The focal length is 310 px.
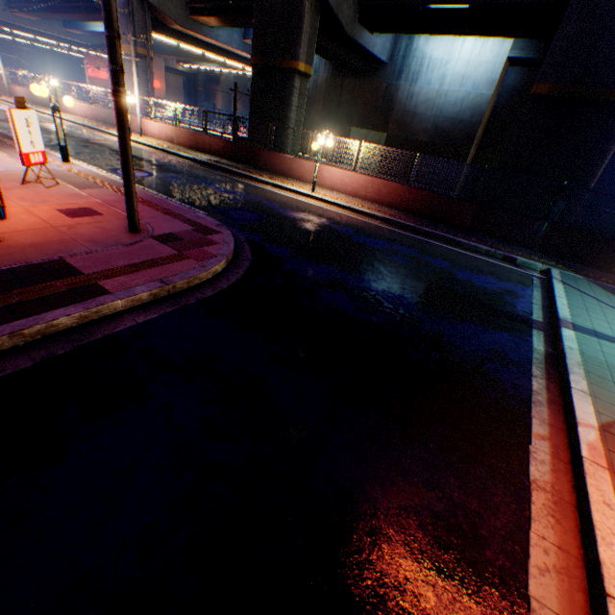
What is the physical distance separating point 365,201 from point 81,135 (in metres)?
17.5

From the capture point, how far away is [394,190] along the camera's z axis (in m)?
13.1

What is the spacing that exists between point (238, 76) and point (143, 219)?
75.0 m

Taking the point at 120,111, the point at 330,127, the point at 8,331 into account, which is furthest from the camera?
the point at 330,127

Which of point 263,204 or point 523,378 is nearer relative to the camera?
point 523,378

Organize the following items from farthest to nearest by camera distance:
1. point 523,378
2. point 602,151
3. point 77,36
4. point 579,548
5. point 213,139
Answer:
point 77,36, point 213,139, point 602,151, point 523,378, point 579,548

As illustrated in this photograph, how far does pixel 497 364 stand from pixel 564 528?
7.99 feet

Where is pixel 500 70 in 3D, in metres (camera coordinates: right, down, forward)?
(11.42, -14.03, 18.22)

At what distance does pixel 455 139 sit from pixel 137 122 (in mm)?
21533

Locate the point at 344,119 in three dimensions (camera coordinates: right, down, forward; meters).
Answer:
(2.90, -14.75, 24.14)

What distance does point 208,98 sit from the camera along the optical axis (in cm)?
7150

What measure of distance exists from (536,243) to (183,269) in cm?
1206

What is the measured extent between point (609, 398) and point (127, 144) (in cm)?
853

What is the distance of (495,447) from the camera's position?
134 inches

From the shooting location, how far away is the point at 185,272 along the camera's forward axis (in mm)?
5230

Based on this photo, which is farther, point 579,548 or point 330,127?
point 330,127

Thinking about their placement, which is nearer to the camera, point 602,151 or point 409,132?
point 602,151

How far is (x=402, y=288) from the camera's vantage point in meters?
6.73

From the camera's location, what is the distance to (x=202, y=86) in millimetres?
58312

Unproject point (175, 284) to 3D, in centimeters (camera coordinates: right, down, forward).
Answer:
(-210, -36, 489)

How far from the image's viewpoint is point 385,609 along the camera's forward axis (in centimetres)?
206

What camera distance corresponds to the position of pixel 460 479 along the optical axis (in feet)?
9.80

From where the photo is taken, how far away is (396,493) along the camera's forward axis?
2764 millimetres
